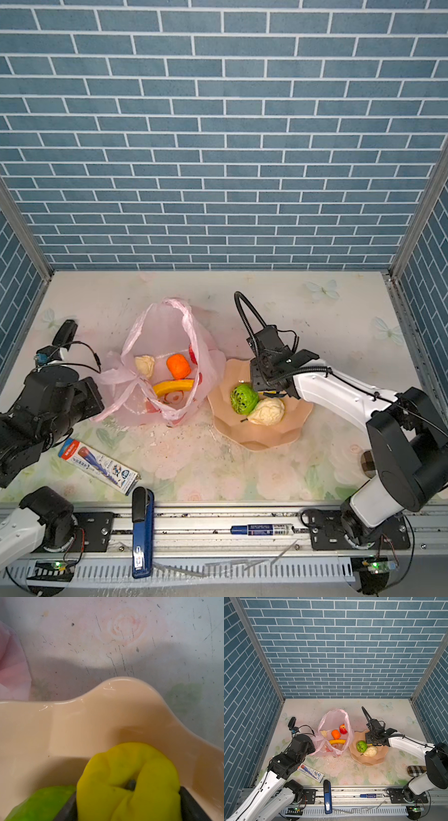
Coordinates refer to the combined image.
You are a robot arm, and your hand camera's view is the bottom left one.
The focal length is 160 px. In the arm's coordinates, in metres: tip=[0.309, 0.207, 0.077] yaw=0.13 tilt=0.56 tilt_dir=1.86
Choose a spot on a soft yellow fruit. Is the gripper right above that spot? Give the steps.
Soft yellow fruit: pixel (125, 765)
Going straight down, the gripper lands at: (126, 795)
Gap right in the image ≈ 0.000 m
Gap up in the image ≈ 0.019 m
Image right, in the arm's axes = (cos(yaw), sin(yaw)) = (cos(0.13), sin(0.13)) = (0.992, 0.130)
Image up, in the arm's axes = (-sin(yaw), cos(yaw)) = (-0.130, 0.992)
Move = gap right × image right + gap up × image up = 0.000 × (0.992, 0.130) + 0.019 × (-0.130, 0.992) = (-0.002, 0.019) m
New position = tip + move = (0.309, 0.207) + (-0.002, 0.019) = (0.307, 0.226) m
Length of the move = √((-0.002)² + 0.019²) = 0.019 m
Lined up (within 0.02 m)? 0.019 < 0.02, so yes
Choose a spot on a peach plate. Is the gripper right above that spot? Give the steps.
Peach plate: pixel (46, 740)
Going straight down, the gripper lands at: (126, 795)
Gap right in the image ≈ -0.067 m
Gap up in the image ≈ 0.027 m
Image right, in the arm's axes = (cos(yaw), sin(yaw)) = (cos(0.13), sin(0.13)) = (0.992, 0.130)
Image up, in the arm's axes = (-sin(yaw), cos(yaw)) = (-0.130, 0.992)
Move = gap right × image right + gap up × image up = -0.067 × (0.992, 0.130) + 0.027 × (-0.130, 0.992) = (-0.070, 0.018) m
New position = tip + move = (0.309, 0.207) + (-0.070, 0.018) = (0.239, 0.225) m
Length of the move = √((-0.070)² + 0.018²) = 0.072 m
Lined up (within 0.02 m)? 0.072 ≥ 0.02, so no
